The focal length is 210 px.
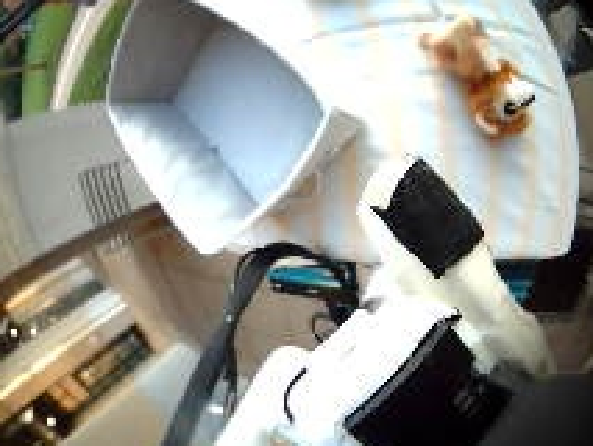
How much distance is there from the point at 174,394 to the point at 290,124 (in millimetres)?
4230

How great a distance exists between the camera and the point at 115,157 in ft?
3.35

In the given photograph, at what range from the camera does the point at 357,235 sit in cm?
32.2

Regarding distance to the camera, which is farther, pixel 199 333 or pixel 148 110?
pixel 199 333

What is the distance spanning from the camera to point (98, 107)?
0.89 meters

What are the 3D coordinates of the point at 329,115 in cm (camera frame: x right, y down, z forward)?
(2.3, -7.0, 13.0)

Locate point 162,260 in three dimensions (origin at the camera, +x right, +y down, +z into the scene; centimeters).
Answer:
(-172.3, 48.2, 236.7)

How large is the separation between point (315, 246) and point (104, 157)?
56.35 inches

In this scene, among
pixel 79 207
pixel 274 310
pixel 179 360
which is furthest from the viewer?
pixel 179 360

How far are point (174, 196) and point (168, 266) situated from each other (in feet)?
8.54

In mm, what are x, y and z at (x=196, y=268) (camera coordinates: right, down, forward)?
(-1055, 487, 2039)

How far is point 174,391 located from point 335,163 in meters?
4.25

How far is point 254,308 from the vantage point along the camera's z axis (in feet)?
5.98

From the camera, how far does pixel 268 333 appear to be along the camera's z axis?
188.5 cm

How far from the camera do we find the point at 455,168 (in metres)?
0.23

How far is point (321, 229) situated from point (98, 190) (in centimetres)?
127.0

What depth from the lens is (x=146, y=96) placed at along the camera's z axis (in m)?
0.30

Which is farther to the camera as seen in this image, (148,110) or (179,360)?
(179,360)

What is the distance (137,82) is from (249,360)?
295.4 cm

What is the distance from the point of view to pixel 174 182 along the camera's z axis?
0.905 ft

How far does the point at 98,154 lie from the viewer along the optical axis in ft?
3.02

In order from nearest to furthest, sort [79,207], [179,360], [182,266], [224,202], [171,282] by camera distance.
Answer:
1. [224,202]
2. [79,207]
3. [182,266]
4. [171,282]
5. [179,360]

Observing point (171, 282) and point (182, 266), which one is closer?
point (182, 266)
